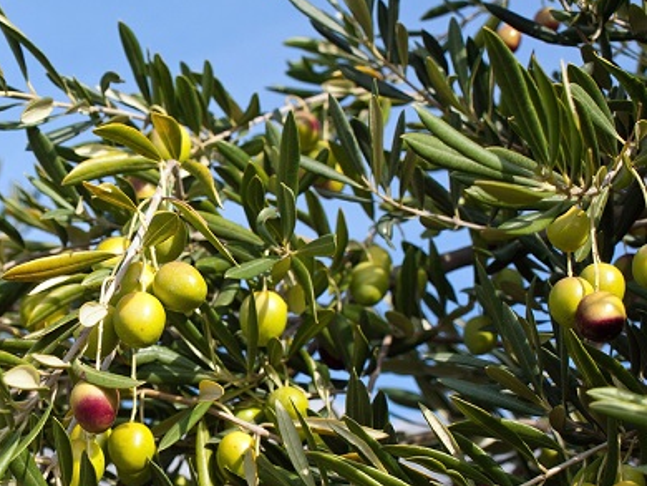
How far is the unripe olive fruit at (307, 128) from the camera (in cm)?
101.7
